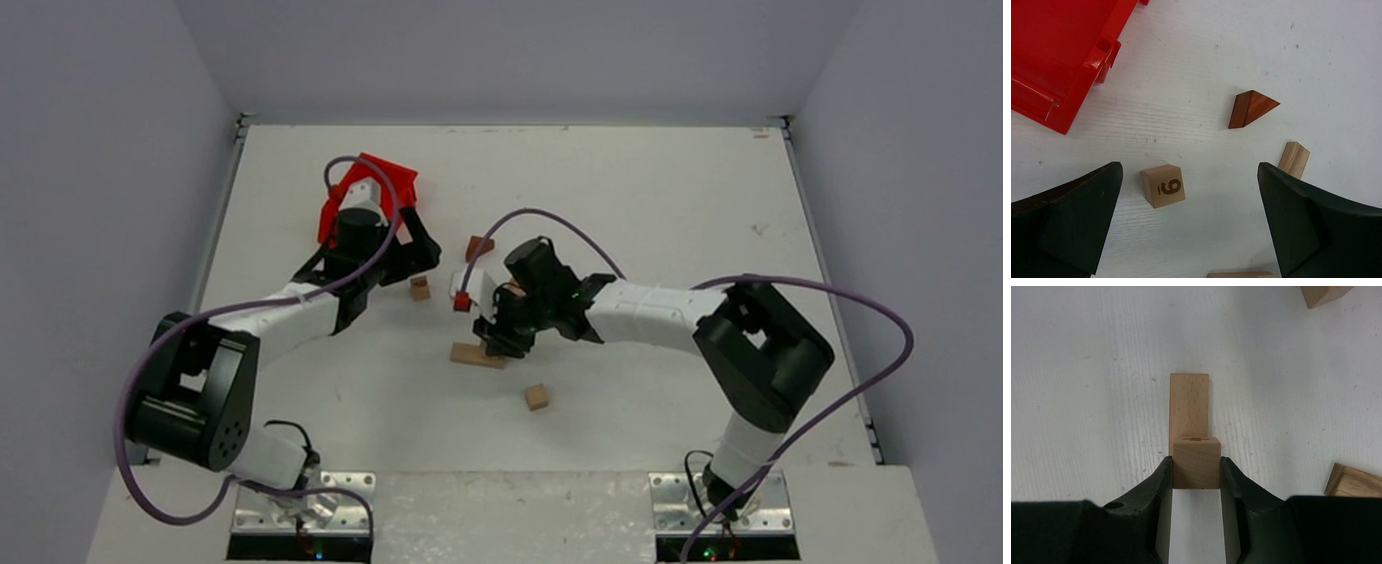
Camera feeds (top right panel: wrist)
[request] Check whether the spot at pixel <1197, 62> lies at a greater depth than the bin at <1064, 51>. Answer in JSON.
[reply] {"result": true}
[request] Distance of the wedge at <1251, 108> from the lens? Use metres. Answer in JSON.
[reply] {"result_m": 0.236}
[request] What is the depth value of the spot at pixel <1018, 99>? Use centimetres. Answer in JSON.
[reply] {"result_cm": 14.5}
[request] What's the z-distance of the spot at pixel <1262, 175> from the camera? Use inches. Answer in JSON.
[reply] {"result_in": 5.6}
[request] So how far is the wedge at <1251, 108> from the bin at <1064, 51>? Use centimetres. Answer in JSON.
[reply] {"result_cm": 17.9}
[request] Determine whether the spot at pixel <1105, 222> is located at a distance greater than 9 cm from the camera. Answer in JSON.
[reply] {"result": true}
